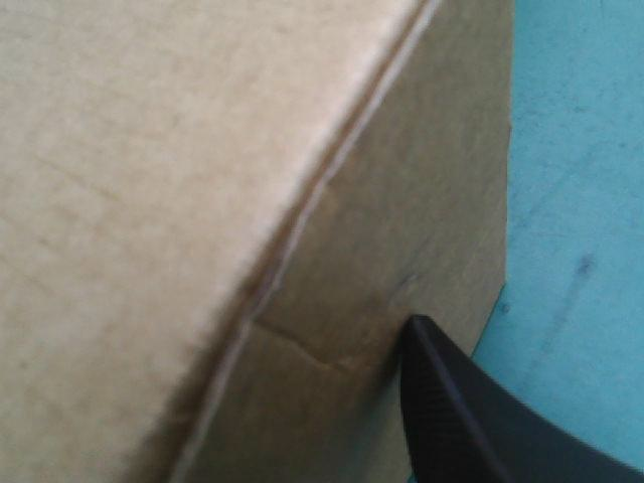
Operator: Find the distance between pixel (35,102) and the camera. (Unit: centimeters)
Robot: Looks like 8.3 centimeters.
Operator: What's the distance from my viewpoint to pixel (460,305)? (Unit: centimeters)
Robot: The camera is 15.7 centimeters from pixel (460,305).
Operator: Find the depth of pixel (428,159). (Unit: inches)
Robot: 3.5 inches from the camera.
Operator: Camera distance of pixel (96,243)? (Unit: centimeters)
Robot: Roughly 6.6 centimeters from the viewpoint.
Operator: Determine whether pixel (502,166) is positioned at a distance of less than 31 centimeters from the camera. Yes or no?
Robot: yes
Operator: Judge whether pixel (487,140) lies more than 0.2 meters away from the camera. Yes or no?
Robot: no
